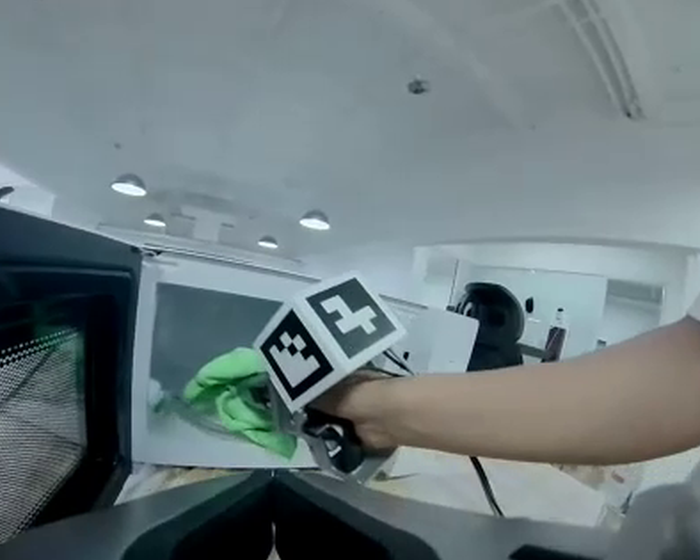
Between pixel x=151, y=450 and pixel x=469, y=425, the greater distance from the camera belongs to pixel x=151, y=450.
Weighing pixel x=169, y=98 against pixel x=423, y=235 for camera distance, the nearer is pixel x=169, y=98.
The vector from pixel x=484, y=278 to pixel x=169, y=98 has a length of 5.91 metres.
